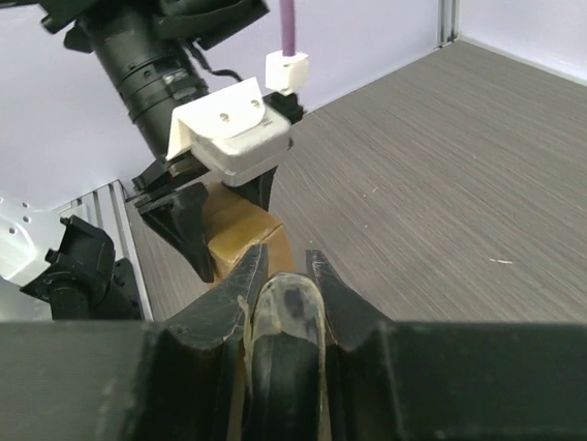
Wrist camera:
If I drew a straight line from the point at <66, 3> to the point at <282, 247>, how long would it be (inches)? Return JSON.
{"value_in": 8.3}
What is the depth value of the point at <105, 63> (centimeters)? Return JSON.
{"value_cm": 26.5}
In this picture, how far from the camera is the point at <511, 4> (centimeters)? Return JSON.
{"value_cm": 68.4}
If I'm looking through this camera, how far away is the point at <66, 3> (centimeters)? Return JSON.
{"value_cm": 23.3}
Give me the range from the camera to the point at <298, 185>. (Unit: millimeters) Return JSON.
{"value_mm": 602}
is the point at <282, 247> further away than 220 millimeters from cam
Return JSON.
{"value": true}
